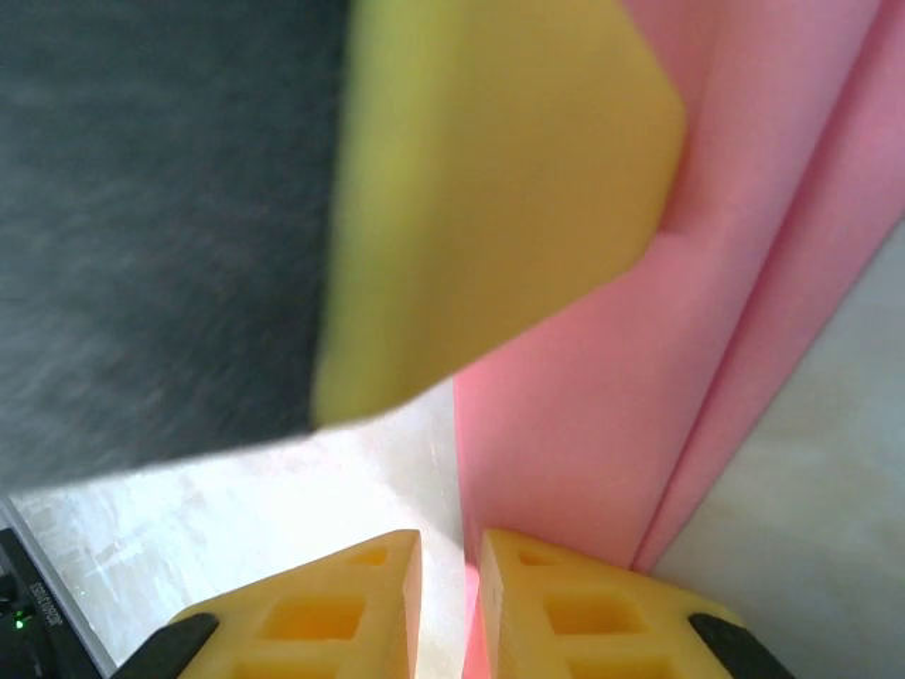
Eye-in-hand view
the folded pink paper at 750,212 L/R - right
